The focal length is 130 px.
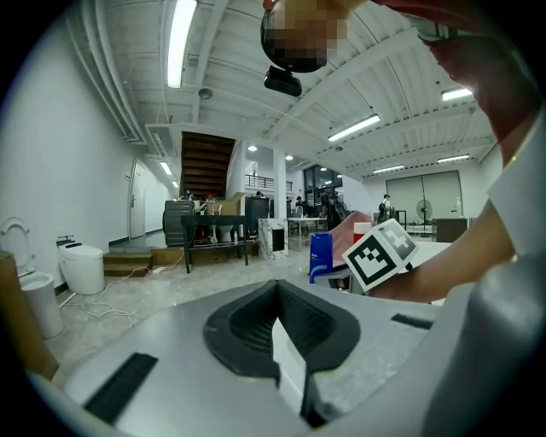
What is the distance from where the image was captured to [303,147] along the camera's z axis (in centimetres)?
364.8

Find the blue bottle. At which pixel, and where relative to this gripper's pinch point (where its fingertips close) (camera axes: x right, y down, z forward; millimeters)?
[320,256], offset (96, 38, 164)

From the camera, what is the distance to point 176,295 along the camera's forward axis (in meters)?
1.060

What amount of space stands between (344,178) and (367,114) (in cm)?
487.1

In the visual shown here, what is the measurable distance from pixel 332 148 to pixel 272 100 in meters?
2.492

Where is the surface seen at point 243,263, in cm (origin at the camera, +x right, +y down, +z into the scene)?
(-56.3, 87.3, 225.1)

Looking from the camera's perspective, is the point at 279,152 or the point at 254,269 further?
the point at 279,152

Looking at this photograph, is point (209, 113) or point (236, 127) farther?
point (236, 127)

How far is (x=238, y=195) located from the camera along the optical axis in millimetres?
2755

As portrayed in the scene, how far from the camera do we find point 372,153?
353.7 centimetres

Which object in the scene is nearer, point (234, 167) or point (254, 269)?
point (254, 269)

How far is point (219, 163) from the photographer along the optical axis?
3.395 m

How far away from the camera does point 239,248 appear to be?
103.02 inches

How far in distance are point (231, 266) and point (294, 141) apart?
3514mm

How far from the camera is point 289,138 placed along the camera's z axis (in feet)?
10.515

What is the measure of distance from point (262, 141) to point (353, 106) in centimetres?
217.3

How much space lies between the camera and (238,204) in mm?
2786

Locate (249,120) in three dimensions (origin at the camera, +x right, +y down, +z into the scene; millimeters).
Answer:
(-548, -2117, 2450)
